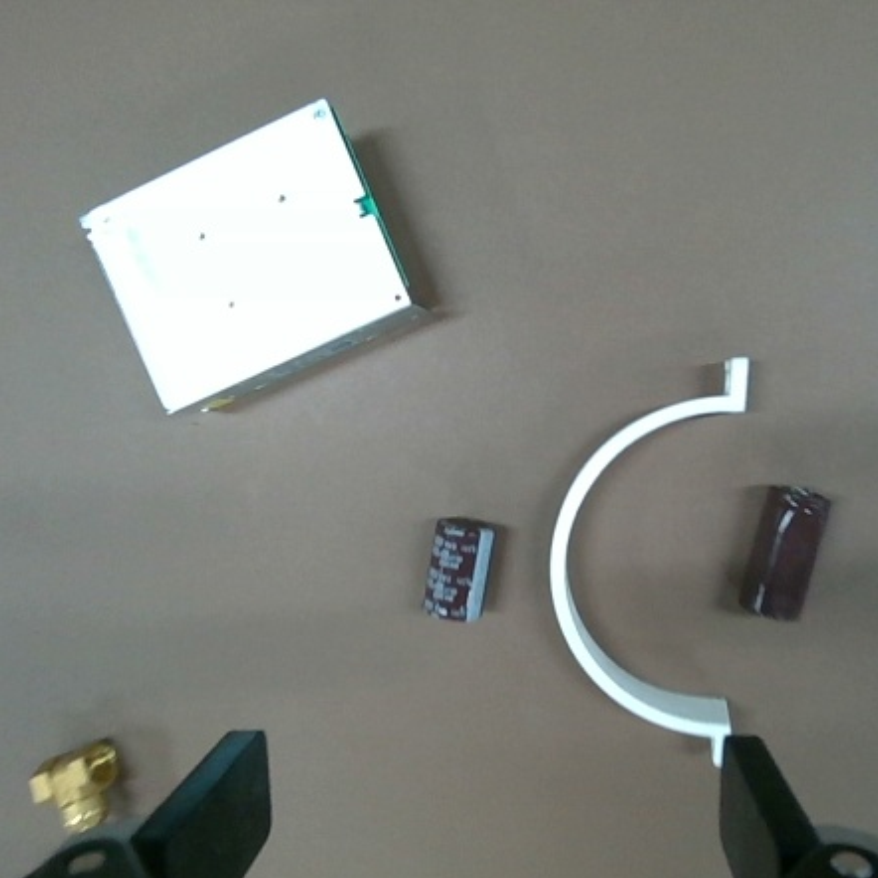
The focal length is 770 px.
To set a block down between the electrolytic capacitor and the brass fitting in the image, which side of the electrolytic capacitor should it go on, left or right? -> left
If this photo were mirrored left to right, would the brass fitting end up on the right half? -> yes
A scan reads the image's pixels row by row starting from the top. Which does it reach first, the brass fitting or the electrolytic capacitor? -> the electrolytic capacitor
